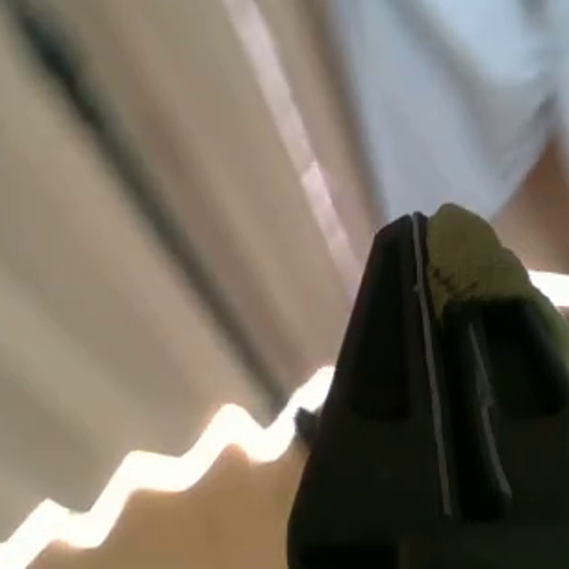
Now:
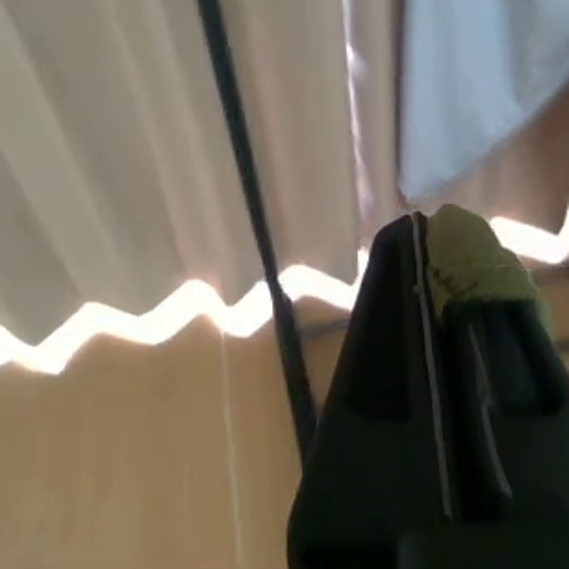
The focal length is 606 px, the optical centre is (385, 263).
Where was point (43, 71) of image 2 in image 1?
[21, 274]
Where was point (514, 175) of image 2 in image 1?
[510, 234]
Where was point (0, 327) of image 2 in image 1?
[49, 500]
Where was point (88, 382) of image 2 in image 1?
[140, 538]
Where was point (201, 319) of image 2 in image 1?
[229, 451]
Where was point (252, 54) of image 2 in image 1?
[219, 205]
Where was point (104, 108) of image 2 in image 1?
[89, 291]
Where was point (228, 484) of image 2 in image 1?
out of view
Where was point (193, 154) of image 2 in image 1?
[187, 307]
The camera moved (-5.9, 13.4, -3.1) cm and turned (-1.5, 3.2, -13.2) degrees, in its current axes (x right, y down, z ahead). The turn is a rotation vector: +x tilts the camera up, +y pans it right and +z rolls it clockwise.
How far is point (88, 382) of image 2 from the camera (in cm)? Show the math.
In image 1: (140, 538)
Lens distortion: small
Corrected for the turn = (140, 538) rotated by (1.5, -3.2, 13.2) degrees = (47, 459)
Shift in y = 459 - 382 = 77 px
Pixels from centre = 459 - 263 = 196 px
Depth = (focal length * move down - pixels from centre * move ahead) / shift = (606 * 13.4 - 196 * (-3.1)) / 77 = (8120.4 - (-607.6)) / 77 = 8728 / 77 = 113.4 cm
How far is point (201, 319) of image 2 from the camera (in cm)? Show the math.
In image 1: (229, 451)
Lens distortion: small
Corrected for the turn = (229, 451) rotated by (1.5, -3.2, 13.2) degrees = (156, 392)
Shift in y = 392 - 319 = 73 px
Pixels from centre = 392 - 263 = 129 px
Depth = (focal length * move down - pixels from centre * move ahead) / shift = (606 * 13.4 - 129 * (-3.1)) / 73 = (8120.4 - (-399.9)) / 73 = 8520.3 / 73 = 116.7 cm
